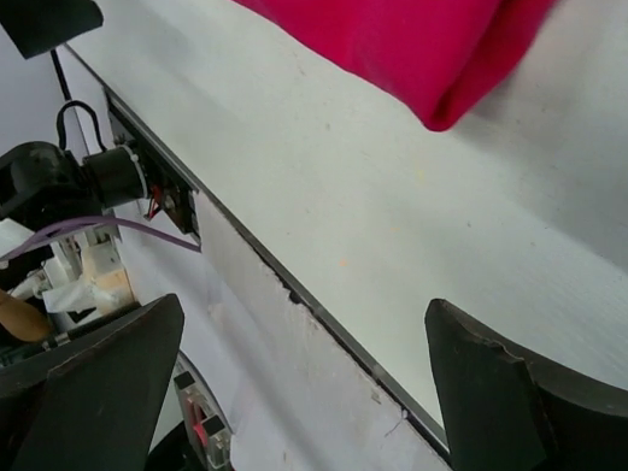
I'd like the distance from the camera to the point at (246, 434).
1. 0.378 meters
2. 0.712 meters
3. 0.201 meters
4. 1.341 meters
2. 0.712 meters
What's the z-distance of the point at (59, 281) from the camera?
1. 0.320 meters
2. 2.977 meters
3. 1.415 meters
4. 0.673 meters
3. 1.415 meters
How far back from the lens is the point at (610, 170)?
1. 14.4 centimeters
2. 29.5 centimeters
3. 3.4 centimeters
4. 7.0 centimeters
1. 14.4 centimeters
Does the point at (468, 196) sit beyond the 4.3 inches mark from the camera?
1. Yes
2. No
1. Yes
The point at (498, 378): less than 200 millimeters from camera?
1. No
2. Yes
2. Yes
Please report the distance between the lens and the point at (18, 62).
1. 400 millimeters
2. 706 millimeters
2. 706 millimeters
